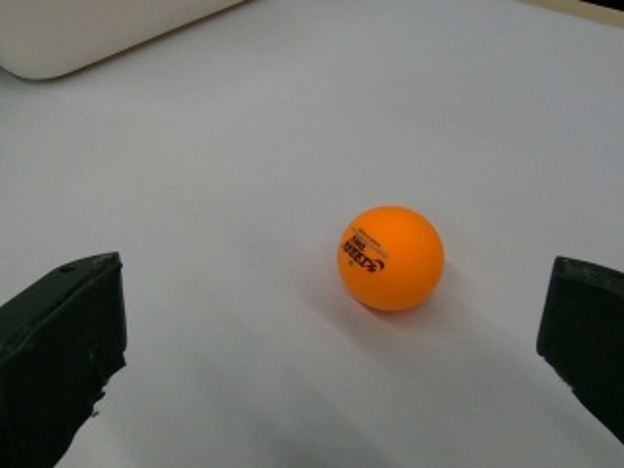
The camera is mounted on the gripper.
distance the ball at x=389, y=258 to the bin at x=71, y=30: 0.262 m.
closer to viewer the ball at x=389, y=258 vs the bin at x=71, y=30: The ball.
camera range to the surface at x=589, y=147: 0.235 m.
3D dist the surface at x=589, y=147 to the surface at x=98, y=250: 0.258 m.
